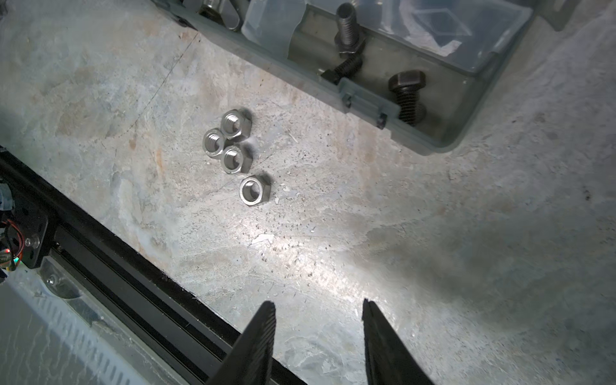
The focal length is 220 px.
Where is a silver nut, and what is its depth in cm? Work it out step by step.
Location: (255, 189)
Opposite edges: (239, 190), (270, 190)
Span in the image = 270 - 239 = 31 px
Real span ≈ 2.7 cm
Distance = focal length × real span / span in the image = 220 × 2.7 / 31 = 19.2 cm
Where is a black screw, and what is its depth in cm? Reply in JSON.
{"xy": [407, 82], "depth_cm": 14.4}
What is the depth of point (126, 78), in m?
0.245
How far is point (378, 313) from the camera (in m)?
0.083
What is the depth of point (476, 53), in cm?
13.3
